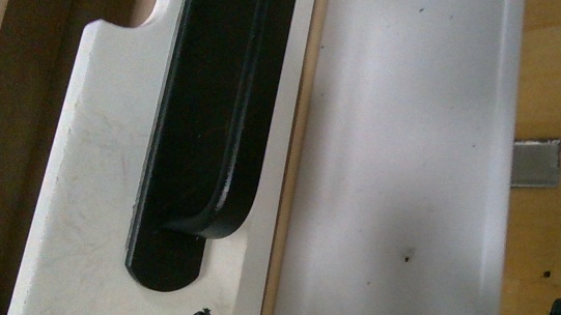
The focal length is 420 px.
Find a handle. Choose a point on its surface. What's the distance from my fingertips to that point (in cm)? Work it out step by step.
Where the fingertips would meet: pixel (368, 304), depth ≈ 10.2 cm
Handle: pixel (205, 153), depth ≈ 14.3 cm
Forward = object depth − fingertip depth = 14.3 − 10.2 = 4.1 cm
Right of the fingertips ≈ -5.2 cm
Down from the fingertips ≈ -4.3 cm
Distance = √(forward² + right² + down²) = √(4.1² + (-5.2)² + (-4.3)²) = 7.9 cm
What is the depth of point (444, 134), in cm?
26.1
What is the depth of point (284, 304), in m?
0.31
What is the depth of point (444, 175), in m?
0.26
